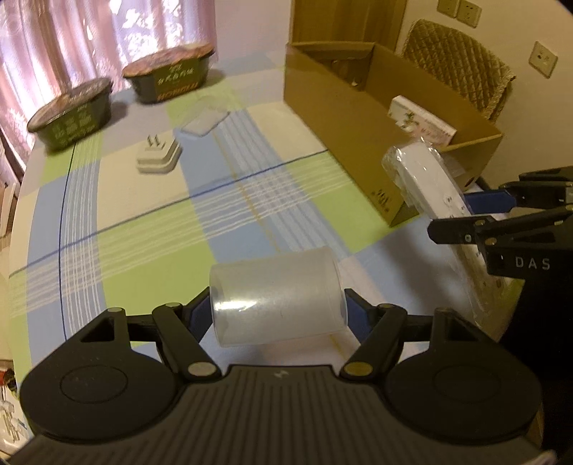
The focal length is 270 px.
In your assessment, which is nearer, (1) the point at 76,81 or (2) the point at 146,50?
(1) the point at 76,81

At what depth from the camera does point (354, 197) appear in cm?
35.9

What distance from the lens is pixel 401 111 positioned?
0.41 metres

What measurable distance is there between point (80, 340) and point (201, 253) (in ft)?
0.79

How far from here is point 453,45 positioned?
578 millimetres

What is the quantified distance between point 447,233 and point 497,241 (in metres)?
0.05

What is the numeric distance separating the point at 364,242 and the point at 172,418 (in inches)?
12.00

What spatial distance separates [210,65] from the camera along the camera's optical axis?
1.962 ft

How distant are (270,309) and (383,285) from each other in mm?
199

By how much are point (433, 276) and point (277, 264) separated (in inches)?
9.76

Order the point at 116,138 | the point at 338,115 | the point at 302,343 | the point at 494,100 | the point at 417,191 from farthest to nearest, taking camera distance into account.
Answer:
the point at 494,100, the point at 116,138, the point at 338,115, the point at 302,343, the point at 417,191

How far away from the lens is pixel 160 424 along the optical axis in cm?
3.9

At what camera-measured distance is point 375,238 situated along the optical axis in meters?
0.32

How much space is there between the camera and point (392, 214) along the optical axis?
1.038 ft

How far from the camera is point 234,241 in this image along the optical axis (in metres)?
0.31

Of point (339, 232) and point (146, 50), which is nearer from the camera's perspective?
point (339, 232)

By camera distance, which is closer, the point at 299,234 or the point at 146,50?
the point at 299,234

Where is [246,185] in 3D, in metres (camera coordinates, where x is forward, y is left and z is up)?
(0.362, 0.047, 0.059)

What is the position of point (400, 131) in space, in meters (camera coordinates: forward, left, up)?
(0.249, -0.126, 0.103)

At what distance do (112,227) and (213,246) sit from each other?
151 mm

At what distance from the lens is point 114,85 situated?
1112mm

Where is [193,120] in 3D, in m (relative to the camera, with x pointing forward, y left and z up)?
(0.447, 0.161, 0.199)

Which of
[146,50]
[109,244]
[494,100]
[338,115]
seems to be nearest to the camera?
[109,244]
